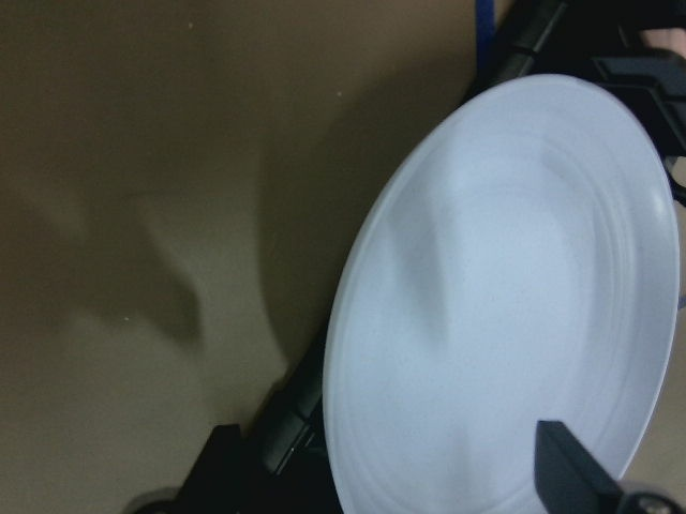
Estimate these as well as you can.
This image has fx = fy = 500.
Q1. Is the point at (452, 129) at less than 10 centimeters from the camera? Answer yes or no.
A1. no

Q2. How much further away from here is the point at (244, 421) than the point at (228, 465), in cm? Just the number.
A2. 6.4

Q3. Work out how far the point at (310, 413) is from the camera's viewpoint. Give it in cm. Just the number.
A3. 18.9

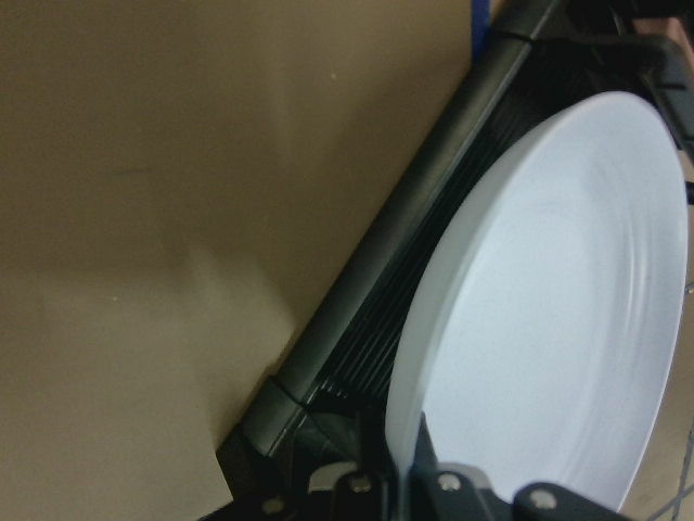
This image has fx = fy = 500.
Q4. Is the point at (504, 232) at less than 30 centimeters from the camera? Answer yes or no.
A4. yes

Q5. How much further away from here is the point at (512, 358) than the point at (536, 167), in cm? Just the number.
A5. 2.7

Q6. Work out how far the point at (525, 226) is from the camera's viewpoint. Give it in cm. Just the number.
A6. 18.8

